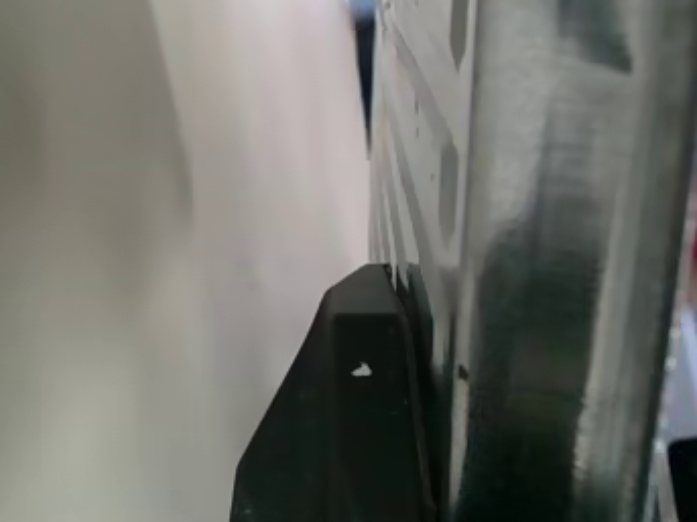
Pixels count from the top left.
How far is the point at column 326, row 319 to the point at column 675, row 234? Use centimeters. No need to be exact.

4

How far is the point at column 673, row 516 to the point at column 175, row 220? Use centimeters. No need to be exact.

24

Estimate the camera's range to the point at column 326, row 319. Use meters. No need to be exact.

0.08

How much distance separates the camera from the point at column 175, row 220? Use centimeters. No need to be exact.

29

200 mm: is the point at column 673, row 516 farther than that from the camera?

yes

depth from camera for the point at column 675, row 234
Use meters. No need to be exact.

0.05

